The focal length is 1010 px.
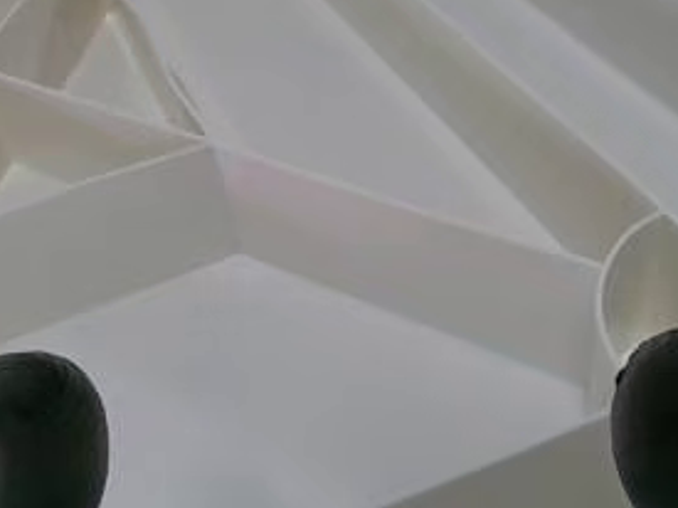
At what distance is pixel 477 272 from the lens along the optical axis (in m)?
0.194

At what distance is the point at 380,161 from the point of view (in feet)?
0.876

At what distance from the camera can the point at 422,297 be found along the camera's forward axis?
21.0 cm

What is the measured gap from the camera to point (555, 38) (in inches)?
11.23

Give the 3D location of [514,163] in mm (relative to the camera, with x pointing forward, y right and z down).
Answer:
(241, 41, -21)

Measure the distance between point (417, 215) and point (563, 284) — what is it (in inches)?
1.22

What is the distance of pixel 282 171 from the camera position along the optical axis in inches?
8.32

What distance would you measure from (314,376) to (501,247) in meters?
0.053

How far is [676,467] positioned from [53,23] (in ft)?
0.857

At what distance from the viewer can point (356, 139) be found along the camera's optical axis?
27.5 centimetres

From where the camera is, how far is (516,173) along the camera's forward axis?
240 mm

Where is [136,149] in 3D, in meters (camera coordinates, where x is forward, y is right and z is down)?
(0.245, -0.049, -0.026)

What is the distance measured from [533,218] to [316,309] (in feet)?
0.178

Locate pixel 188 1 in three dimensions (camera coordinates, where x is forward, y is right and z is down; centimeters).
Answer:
(35.4, -5.3, -8.8)

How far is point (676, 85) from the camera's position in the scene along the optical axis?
0.248 m

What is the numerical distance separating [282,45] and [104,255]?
0.116 metres

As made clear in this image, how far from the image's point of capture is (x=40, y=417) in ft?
0.282

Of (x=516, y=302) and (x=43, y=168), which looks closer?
(x=516, y=302)

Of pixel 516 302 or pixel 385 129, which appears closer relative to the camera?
pixel 516 302

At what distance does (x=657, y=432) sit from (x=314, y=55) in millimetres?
230
